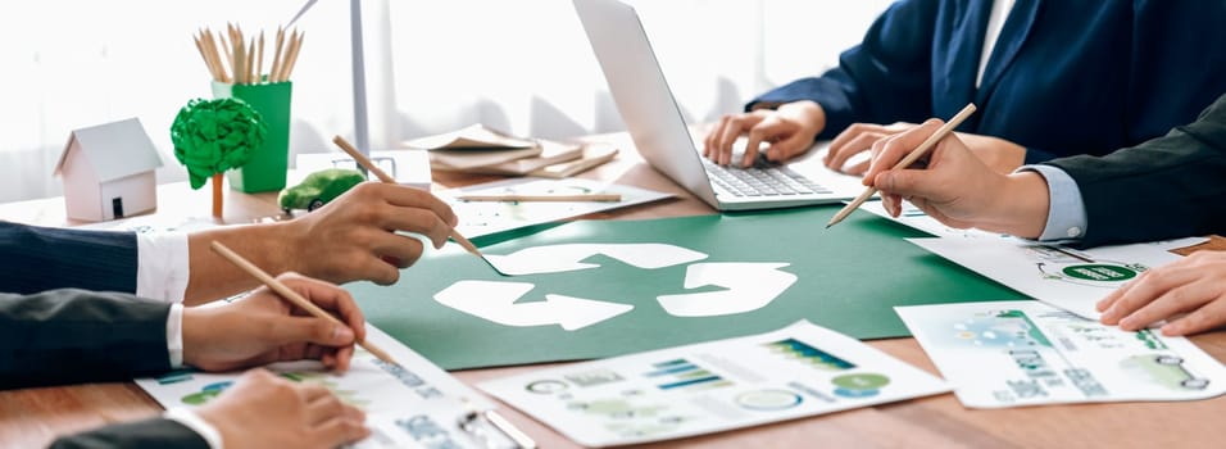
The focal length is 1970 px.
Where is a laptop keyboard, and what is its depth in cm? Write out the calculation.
Pixel: (762, 181)
Opposite edges: (707, 172), (829, 189)
Size in the image = sqrt((829 - 707)^2 + (189 - 172)^2) = 123 px
Real size ≈ 13.0 cm
Depth = focal length * real size / size in the image = 1970 * 13.0 / 123 = 208.2 cm
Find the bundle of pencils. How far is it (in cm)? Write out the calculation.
Pixel: (248, 55)
Opposite edges: (196, 49), (296, 58)
Size in the image = sqrt((296 - 196)^2 + (58 - 49)^2) = 100 px
Real size ≈ 10.2 cm
Depth = focal length * real size / size in the image = 1970 * 10.2 / 100 = 200.9 cm
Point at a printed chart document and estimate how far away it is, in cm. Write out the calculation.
Pixel: (1056, 266)
Opposite edges: (909, 240), (1202, 240)
Size in the image = 1202 - 909 = 293 px
Real size ≈ 25.8 cm
Depth = focal length * real size / size in the image = 1970 * 25.8 / 293 = 173.5 cm
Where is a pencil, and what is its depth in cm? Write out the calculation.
Pixel: (293, 295)
Opposite edges: (210, 243), (398, 363)
Size in the image = sqrt((398 - 210)^2 + (363 - 243)^2) = 223 px
Real size ≈ 17.0 cm
Depth = focal length * real size / size in the image = 1970 * 17.0 / 223 = 150.2 cm
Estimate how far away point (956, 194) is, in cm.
176.3
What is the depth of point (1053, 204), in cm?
179.1
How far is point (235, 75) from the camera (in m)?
2.001
